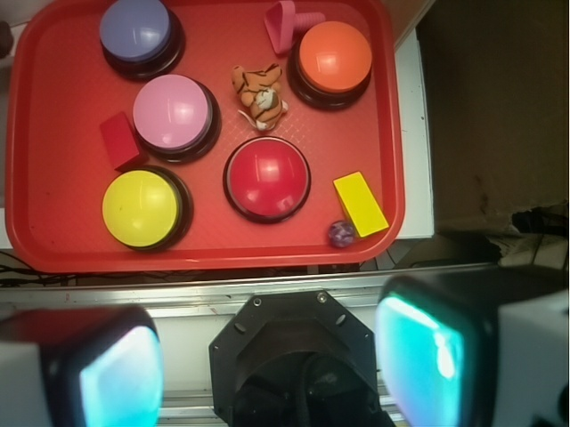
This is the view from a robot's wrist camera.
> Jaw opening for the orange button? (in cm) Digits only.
7.1
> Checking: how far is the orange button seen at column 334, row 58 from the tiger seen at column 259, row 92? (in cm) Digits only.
7.9
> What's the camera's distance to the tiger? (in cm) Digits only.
27.5
